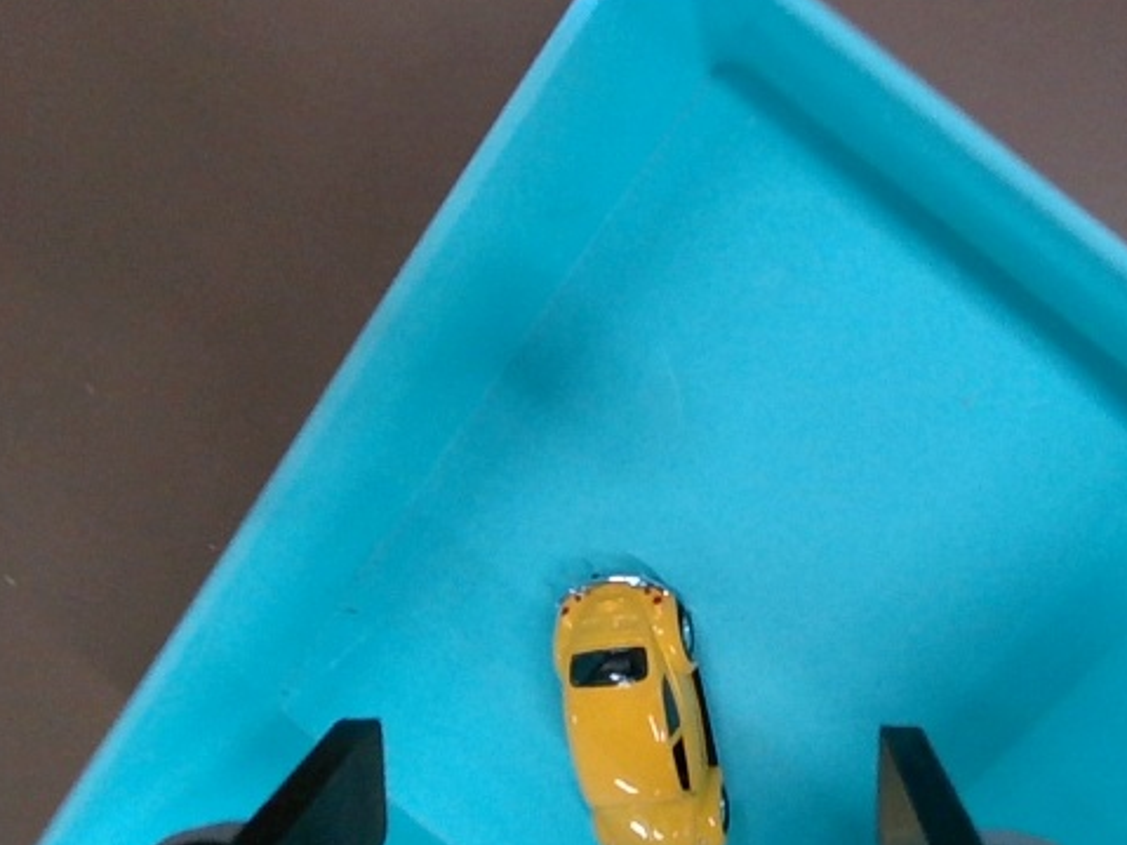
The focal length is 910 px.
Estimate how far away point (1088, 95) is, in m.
0.269
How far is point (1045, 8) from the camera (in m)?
0.266
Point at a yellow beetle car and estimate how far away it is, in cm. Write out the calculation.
Position in the image: (631, 686)
Edge pixels: (567, 736), (703, 708)
Size in pixels = √((703 - 567)² + (736 - 708)²) = 139 px
Real size ≈ 4.6 cm
Distance = focal length · real size / size in pixels = 910 · 4.6 / 139 = 30.1 cm
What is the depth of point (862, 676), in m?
0.318
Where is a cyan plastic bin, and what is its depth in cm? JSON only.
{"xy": [742, 323], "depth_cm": 29.9}
